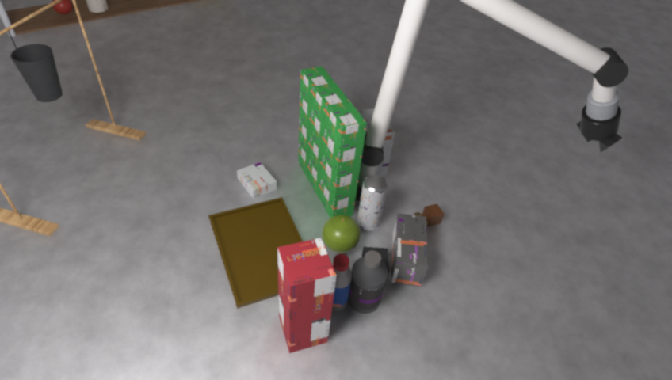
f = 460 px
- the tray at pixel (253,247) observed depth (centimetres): 101.0
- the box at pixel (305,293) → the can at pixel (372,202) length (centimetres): 33.4
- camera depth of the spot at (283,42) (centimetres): 166.7
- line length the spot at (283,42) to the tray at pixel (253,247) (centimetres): 92.9
